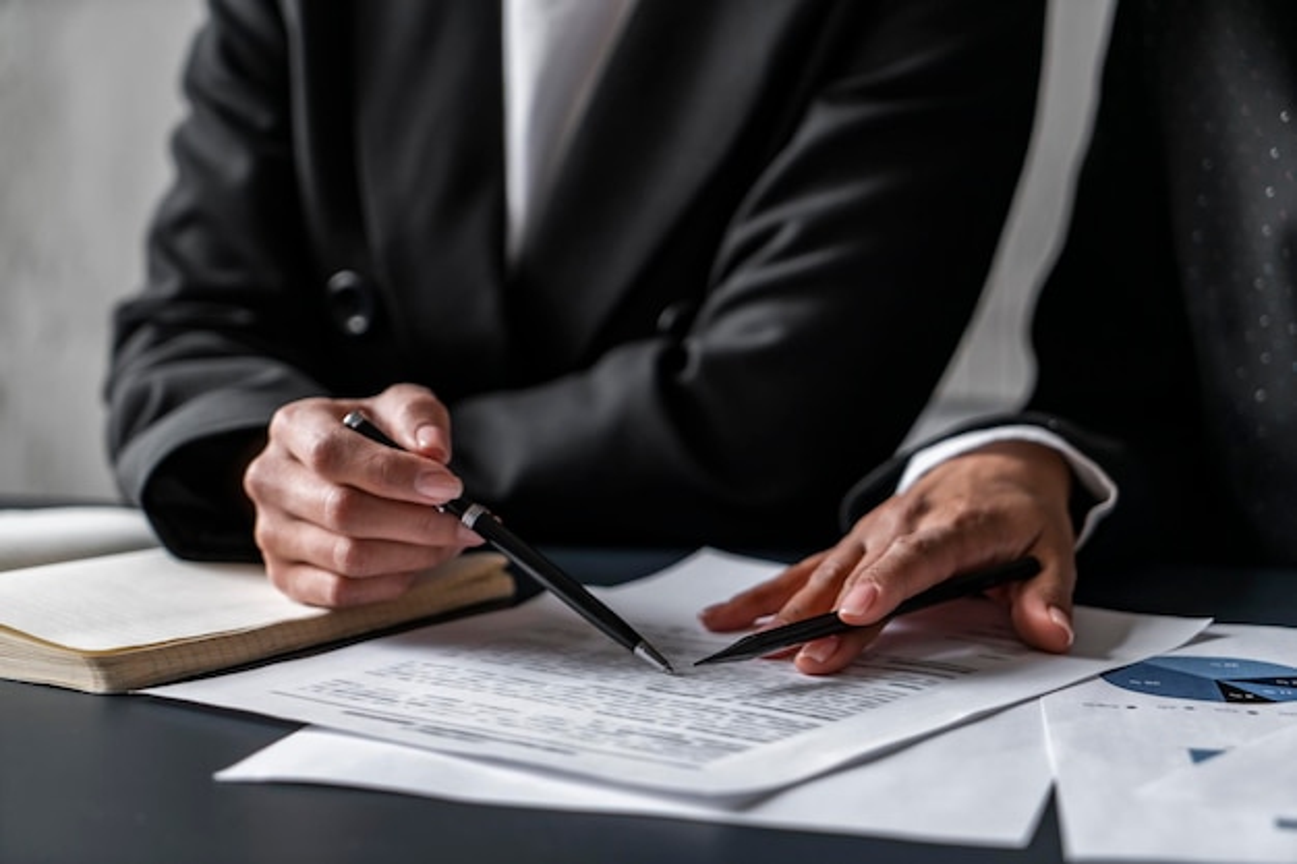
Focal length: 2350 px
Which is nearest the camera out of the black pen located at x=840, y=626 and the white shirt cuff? the black pen
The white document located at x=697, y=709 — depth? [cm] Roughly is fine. 71 centimetres
